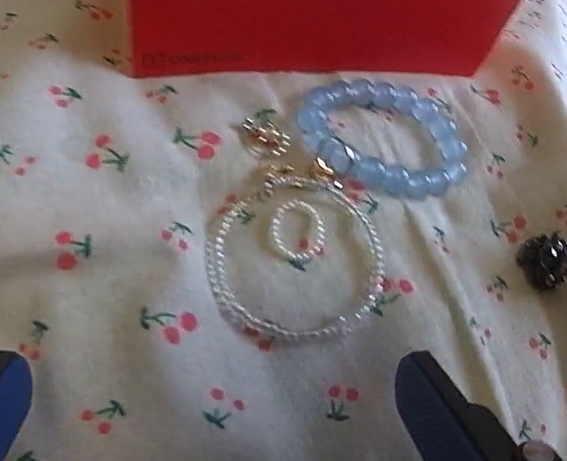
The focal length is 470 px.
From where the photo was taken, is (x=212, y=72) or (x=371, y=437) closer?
(x=371, y=437)

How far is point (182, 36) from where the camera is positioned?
0.17 meters

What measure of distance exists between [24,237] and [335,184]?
11.4 cm

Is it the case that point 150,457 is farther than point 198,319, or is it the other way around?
point 198,319

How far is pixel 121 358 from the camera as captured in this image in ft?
0.42

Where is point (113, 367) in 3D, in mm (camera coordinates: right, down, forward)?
(-49, 40, 126)

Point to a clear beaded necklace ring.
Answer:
(296, 274)

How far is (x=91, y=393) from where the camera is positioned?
0.12m

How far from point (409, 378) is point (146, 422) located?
0.239 ft

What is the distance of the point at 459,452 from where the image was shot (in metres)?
0.08

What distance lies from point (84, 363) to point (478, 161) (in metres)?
0.18

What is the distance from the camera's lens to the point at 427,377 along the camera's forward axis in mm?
100

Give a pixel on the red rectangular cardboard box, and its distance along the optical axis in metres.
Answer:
(306, 16), 0.173 metres

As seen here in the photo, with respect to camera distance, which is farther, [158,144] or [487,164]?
[487,164]

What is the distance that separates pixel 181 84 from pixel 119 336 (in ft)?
0.34

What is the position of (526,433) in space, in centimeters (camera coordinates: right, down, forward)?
(9.2, 7.3, 14.4)

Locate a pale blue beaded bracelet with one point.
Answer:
(382, 138)

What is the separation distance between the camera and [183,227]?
154 mm

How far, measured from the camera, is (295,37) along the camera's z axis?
0.18m

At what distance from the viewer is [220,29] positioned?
0.553 ft
